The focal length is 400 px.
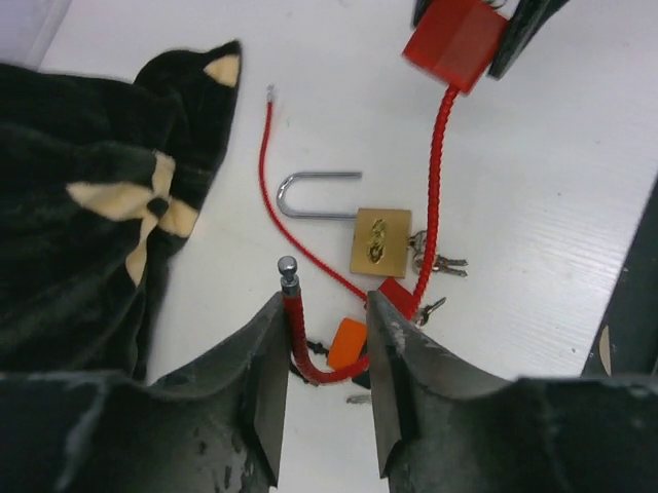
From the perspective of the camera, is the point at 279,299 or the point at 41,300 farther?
the point at 41,300

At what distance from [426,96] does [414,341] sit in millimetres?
311

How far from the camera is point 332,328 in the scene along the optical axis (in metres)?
0.339

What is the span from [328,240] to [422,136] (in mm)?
123

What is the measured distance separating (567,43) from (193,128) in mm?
349

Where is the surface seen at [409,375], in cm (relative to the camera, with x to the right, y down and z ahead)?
(1.4, 2.4, 7.4)

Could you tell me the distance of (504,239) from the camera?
0.313 m

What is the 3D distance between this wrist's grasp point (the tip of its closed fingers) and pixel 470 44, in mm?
114

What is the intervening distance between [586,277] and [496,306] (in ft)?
0.220

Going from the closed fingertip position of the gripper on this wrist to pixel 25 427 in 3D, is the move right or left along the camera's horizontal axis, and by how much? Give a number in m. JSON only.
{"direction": "left", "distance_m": 0.022}

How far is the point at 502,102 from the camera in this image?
1.098 ft

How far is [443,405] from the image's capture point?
47mm

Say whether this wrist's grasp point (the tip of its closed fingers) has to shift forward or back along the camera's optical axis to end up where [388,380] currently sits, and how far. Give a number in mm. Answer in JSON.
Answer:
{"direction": "back", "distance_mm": 57}

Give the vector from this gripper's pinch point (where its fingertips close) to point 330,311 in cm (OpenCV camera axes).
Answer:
(-0.2, 3.7, 19.4)

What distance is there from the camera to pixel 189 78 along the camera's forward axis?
42.0 cm

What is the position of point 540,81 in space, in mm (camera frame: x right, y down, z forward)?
(170, -136, 328)

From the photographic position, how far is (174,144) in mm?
392

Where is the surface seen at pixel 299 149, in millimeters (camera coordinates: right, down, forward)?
(-34, -92, 384)

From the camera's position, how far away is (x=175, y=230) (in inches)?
15.12

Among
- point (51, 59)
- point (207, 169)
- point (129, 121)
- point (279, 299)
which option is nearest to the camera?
point (279, 299)

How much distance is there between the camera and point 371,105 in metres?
0.370

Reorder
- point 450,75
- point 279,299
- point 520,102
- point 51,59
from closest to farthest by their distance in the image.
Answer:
point 279,299
point 450,75
point 520,102
point 51,59

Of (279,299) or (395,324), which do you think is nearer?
(395,324)

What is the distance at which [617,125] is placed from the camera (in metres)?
0.304

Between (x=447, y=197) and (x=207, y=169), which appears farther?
(x=207, y=169)

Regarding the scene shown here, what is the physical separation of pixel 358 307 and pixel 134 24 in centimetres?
44.6

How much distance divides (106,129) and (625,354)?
17.23 inches
